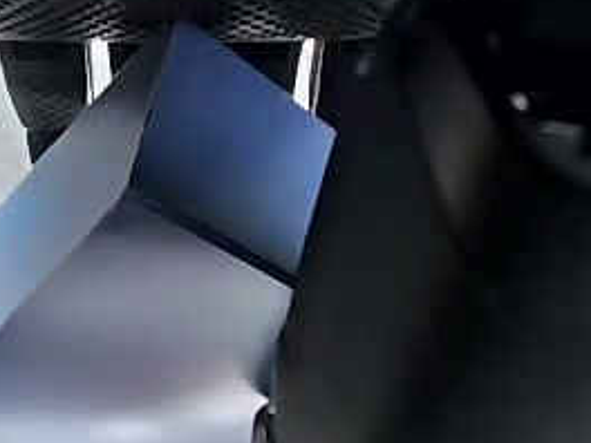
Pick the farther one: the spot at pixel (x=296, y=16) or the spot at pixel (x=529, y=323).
The spot at pixel (x=296, y=16), it's more distant.
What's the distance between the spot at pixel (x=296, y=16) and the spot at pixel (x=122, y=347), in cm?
Just about 4.7 centimeters.
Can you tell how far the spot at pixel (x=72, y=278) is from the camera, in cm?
It's 7.9 centimeters away.
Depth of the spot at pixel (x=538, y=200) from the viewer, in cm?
Approximately 4.3 centimeters.
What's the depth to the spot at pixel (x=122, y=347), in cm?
Somewhere near 8.6 centimeters.
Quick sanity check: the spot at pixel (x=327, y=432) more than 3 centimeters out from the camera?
yes
